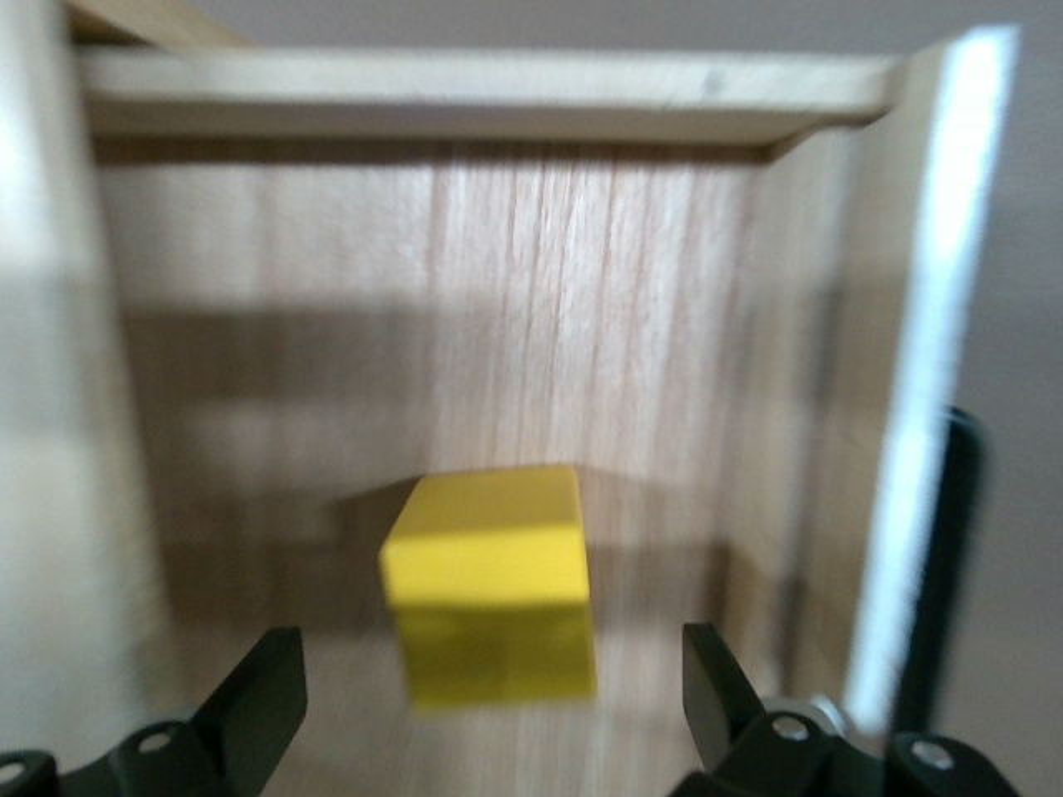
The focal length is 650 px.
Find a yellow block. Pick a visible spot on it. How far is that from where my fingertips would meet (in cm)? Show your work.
Where the fingertips would meet: pixel (493, 635), depth: about 16.4 cm
Yellow block: pixel (492, 585), depth: about 14.5 cm
Ahead = object depth - fingertip depth = 14.5 - 16.4 = -1.9 cm
Right of the fingertips: about 0.1 cm
Down from the fingertips: about -1.8 cm
Distance = sqrt(ahead^2 + right^2 + down^2) = sqrt((-1.9)^2 + 0.1^2 + (-1.8)^2) = 2.6 cm
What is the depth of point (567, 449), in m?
0.196
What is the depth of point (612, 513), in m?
0.200
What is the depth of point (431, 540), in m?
0.146
